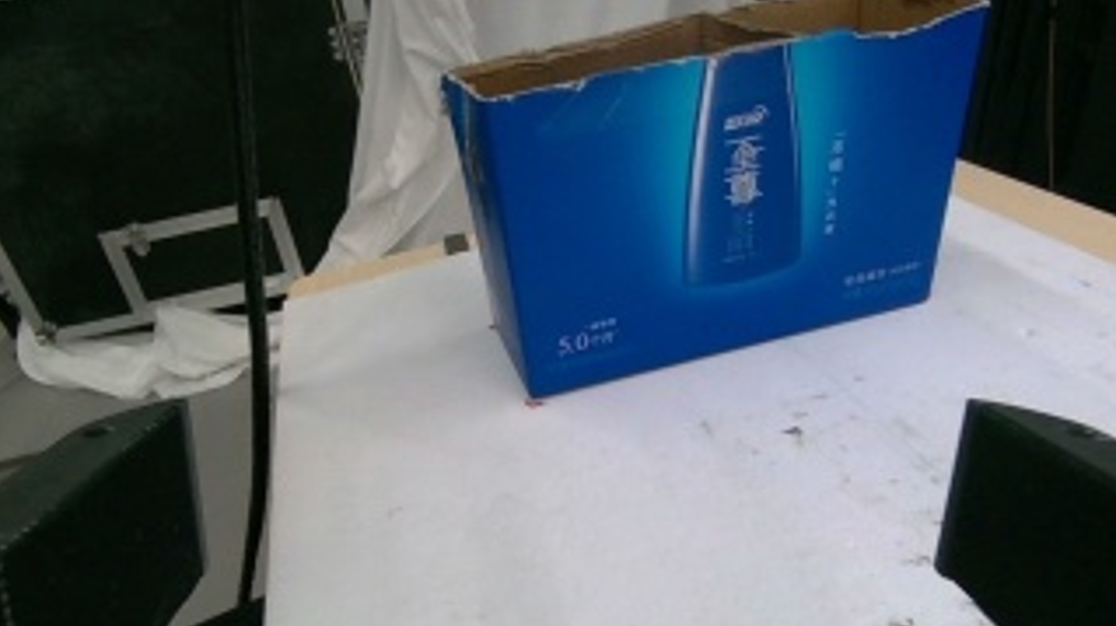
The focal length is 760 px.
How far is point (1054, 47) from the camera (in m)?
1.44
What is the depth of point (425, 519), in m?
0.36
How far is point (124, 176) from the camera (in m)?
1.75
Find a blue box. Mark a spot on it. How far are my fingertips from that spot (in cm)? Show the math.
Where the fingertips would meet: pixel (558, 438), depth ≈ 11.2 cm
Blue box: pixel (708, 152), depth ≈ 36.5 cm
Forward = object depth - fingertip depth = 36.5 - 11.2 = 25.3 cm
Right of the fingertips ≈ 9.3 cm
Down from the fingertips ≈ -11.9 cm
Total distance = √(forward² + right² + down²) = √(25.3² + 9.3² + (-11.9)²) = 29.5 cm
